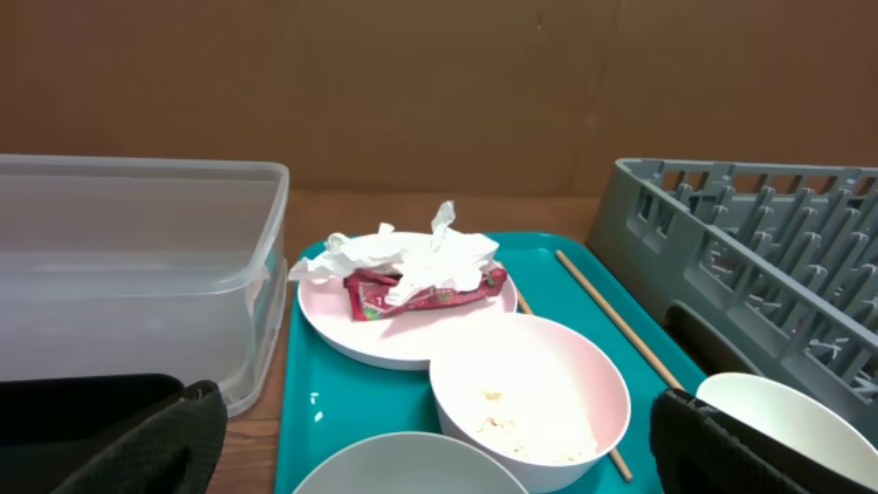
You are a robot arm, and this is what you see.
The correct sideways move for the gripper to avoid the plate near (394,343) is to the right.
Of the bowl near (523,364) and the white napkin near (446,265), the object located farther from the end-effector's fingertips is the white napkin.
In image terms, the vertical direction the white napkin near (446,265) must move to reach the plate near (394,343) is down.
